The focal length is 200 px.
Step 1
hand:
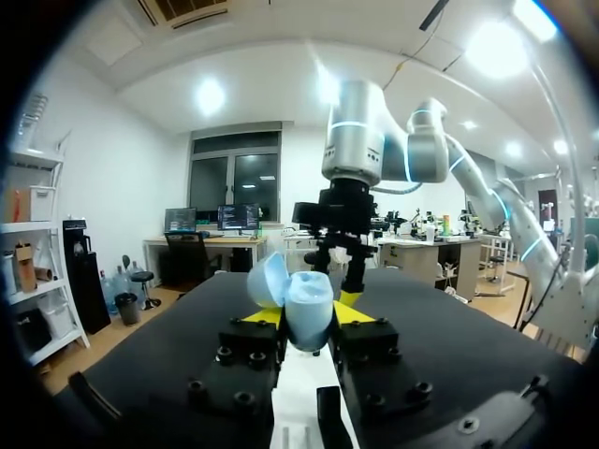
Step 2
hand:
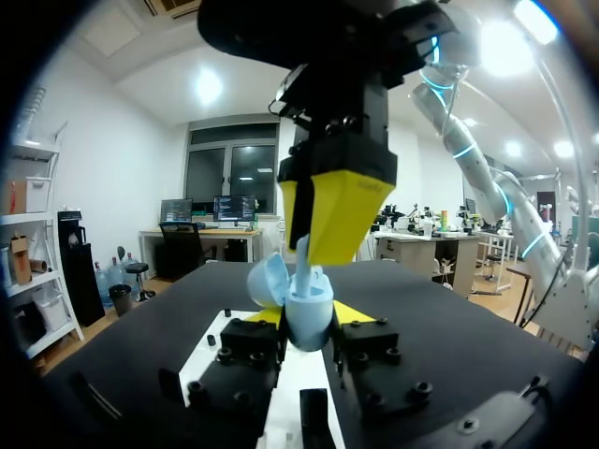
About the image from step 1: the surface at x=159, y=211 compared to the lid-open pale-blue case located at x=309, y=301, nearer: The lid-open pale-blue case located at x=309, y=301.
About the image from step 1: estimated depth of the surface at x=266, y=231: 2.55 m.
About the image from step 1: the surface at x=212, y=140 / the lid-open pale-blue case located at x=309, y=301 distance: 3.47 m.
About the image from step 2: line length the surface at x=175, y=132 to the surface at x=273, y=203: 2.12 m.
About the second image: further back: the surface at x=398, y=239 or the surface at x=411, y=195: The surface at x=411, y=195.
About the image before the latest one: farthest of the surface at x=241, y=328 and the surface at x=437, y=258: The surface at x=437, y=258.
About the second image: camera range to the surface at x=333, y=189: 0.06 m.
